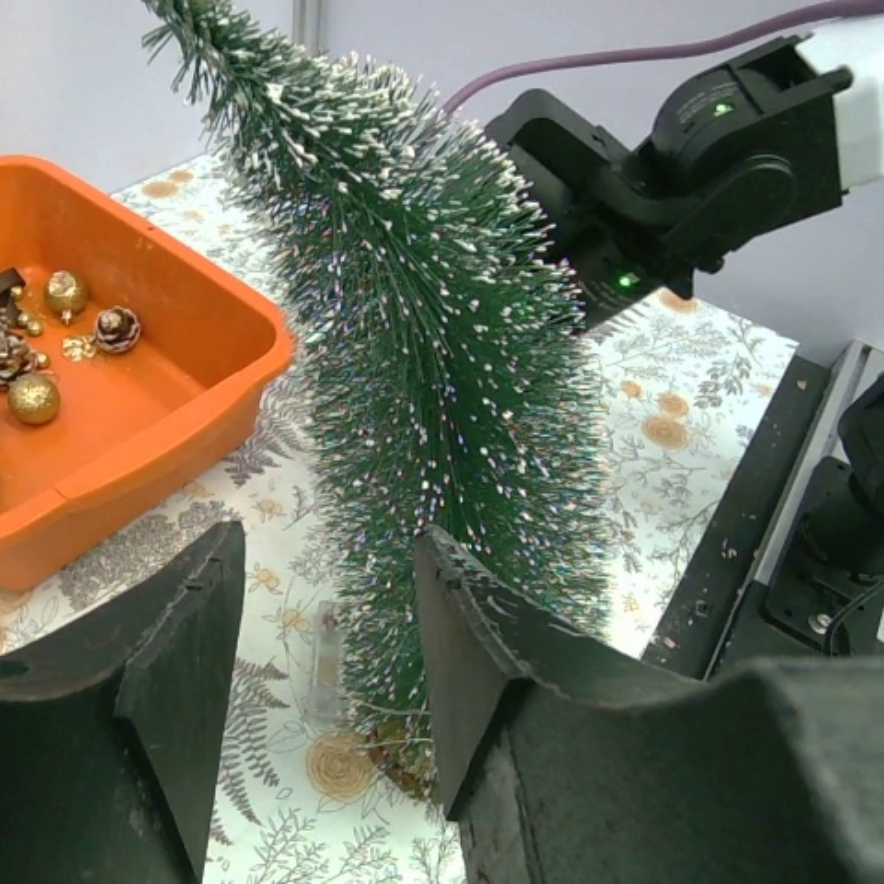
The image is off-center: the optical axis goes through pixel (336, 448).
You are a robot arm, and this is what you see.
(1) Write the position of the small pinecone relative to the camera as x, y, z, in centimetres, using the axes x right, y forward, z up.
Solution: -18.1, 60.4, 10.3
